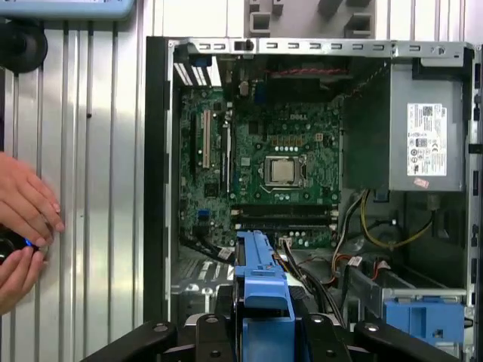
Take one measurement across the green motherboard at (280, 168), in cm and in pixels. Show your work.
Actual size ≈ 24.6 cm
Edge pixels: (180, 165), (339, 170)
Apparent size = √((339 - 180)² + (170 - 165)²) = 159 px
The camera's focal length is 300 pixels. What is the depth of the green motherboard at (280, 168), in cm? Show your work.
Depth = focal length × actual size / apparent size = 300 × 24.6 / 159 = 46.4 cm
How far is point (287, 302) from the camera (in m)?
0.12
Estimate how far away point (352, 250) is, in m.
0.47
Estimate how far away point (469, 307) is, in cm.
31.2
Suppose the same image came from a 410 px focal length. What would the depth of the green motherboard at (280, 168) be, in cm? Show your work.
Depth = focal length × actual size / apparent size = 410 × 24.6 / 159 = 63.4 cm
